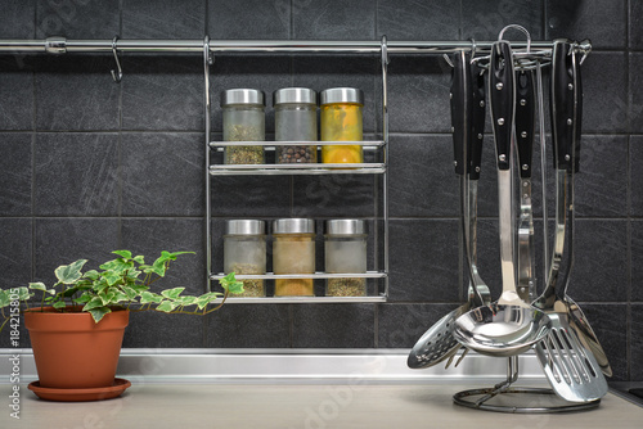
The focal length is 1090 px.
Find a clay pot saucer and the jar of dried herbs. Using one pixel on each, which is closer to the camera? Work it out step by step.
Clay pot saucer: at (80, 392), depth ≈ 111.4 cm
Jar of dried herbs: at (341, 123), depth ≈ 123.2 cm
Depths: 111.4 < 123.2
Closer: clay pot saucer
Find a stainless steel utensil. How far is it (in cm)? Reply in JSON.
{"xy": [554, 299], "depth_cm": 114.8}
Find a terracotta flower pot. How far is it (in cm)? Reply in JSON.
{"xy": [75, 347], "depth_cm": 111.2}
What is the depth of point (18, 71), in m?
1.295
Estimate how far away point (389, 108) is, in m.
1.306
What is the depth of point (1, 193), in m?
1.287
